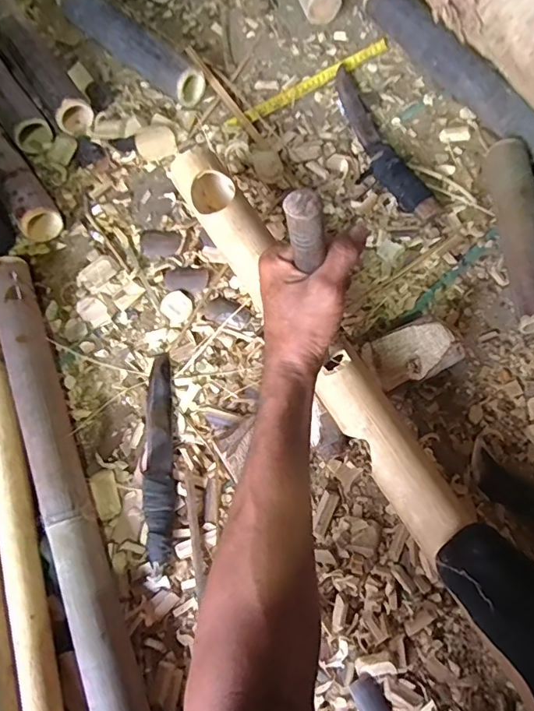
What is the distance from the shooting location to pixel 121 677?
0.491 meters

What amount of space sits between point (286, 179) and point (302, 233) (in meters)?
0.426

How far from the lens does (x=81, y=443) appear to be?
617 millimetres

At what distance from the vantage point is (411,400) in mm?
616

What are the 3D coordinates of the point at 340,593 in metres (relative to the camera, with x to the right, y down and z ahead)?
(0.087, 0.282, 0.546)

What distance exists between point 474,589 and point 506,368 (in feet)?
0.988

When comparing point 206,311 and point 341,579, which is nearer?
point 341,579

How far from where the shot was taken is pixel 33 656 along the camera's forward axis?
0.501m

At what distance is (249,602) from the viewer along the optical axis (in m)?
0.284

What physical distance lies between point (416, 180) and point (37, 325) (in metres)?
0.550

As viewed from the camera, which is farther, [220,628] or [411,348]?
[411,348]

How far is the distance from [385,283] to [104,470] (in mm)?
448

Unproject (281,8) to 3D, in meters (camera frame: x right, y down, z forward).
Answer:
(0.024, -0.564, 0.817)

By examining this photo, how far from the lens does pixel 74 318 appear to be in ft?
2.201

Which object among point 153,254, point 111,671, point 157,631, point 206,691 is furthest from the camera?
point 153,254

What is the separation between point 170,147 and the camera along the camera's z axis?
73.4 cm

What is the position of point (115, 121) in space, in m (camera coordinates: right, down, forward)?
(-0.221, -0.343, 0.734)

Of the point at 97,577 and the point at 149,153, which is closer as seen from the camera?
the point at 97,577

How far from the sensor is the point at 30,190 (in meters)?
0.677

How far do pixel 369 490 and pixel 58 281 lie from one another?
510 mm

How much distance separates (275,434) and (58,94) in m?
0.637

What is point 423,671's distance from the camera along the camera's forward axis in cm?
52.0

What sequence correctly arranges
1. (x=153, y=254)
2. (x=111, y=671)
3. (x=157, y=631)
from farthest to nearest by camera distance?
(x=153, y=254) > (x=157, y=631) > (x=111, y=671)
